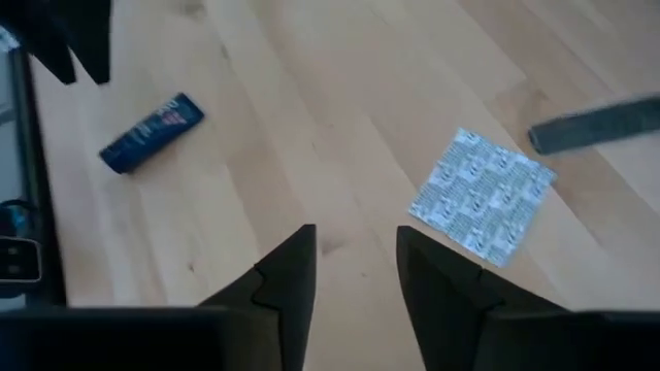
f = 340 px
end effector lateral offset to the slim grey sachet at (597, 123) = 0.211 m to the right
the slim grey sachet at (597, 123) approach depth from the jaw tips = 0.178 m
